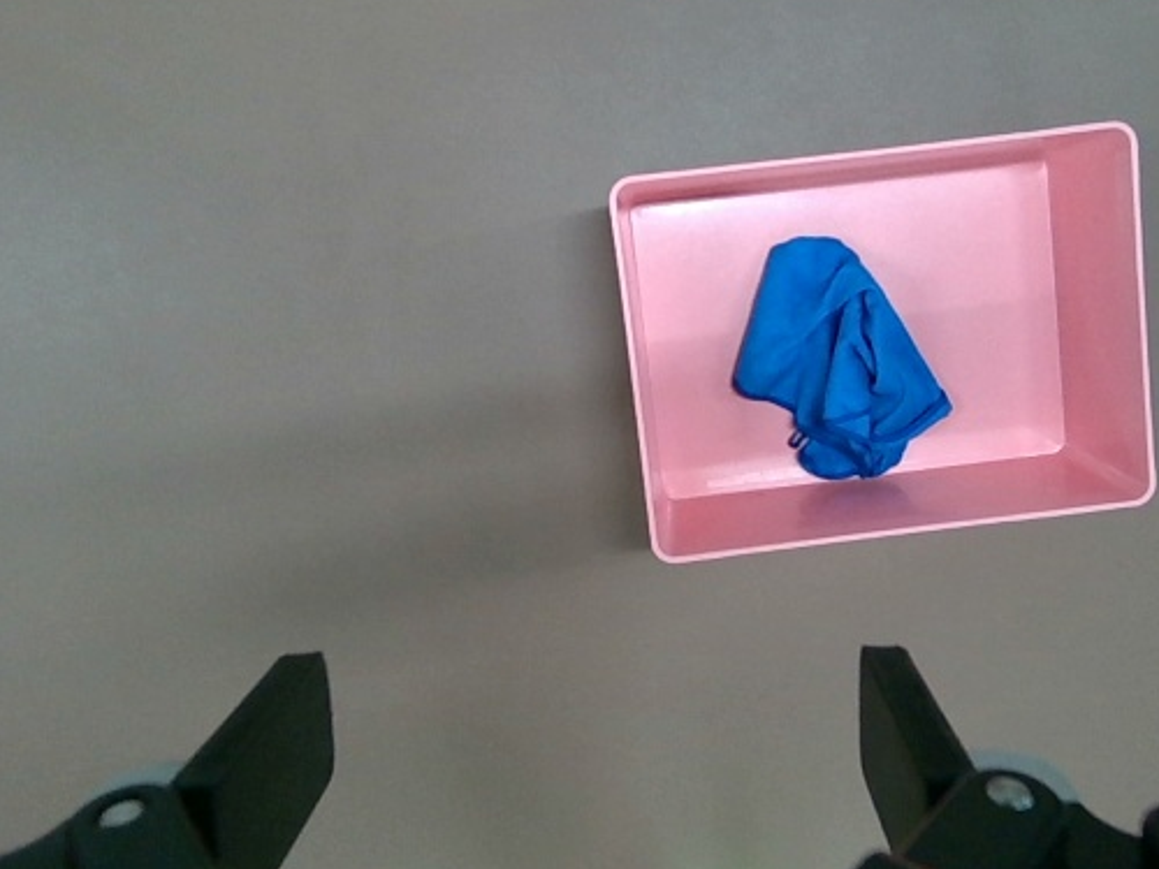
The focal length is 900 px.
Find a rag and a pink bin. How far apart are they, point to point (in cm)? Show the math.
Rag: pixel (837, 362), depth ≈ 59.9 cm
Pink bin: pixel (1102, 339), depth ≈ 59.2 cm
Gap in the image plane ≈ 17.5 cm
Depth gap = 59.9 − 59.2 = 0.7 cm
Distance = √(gap in the image plane² + depth gap²) = √(17.5² + 0.7²) = 17.5 cm
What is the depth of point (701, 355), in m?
0.65
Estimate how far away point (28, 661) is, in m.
0.67
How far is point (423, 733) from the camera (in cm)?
67.7
